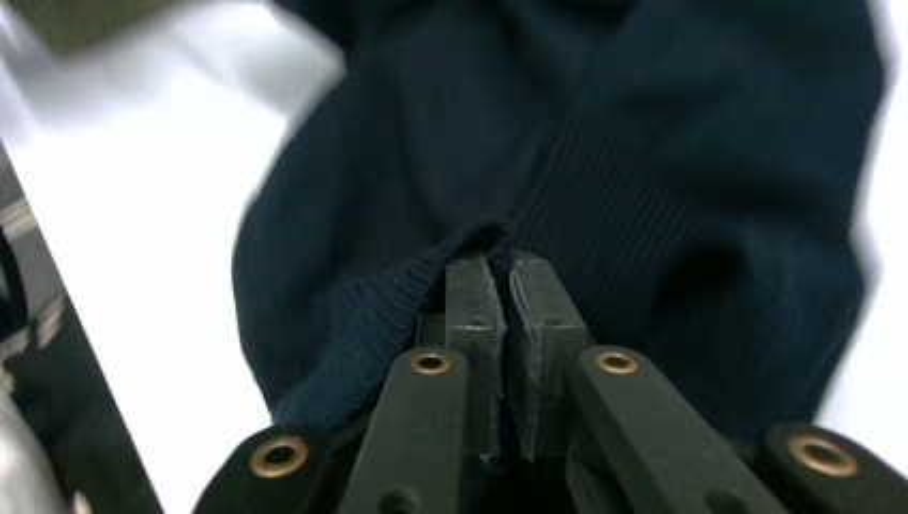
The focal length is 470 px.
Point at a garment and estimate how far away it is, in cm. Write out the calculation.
Pixel: (626, 138)
Edge pixels: (250, 209), (852, 221)
Apparent size = sqrt((852 - 250)^2 + (221 - 209)^2) = 602 px
Actual size: about 24.2 cm
Distance = focal length * actual size / apparent size = 470 * 24.2 / 602 = 18.9 cm
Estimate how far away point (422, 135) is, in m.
0.21
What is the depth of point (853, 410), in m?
0.17
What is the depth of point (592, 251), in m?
0.17
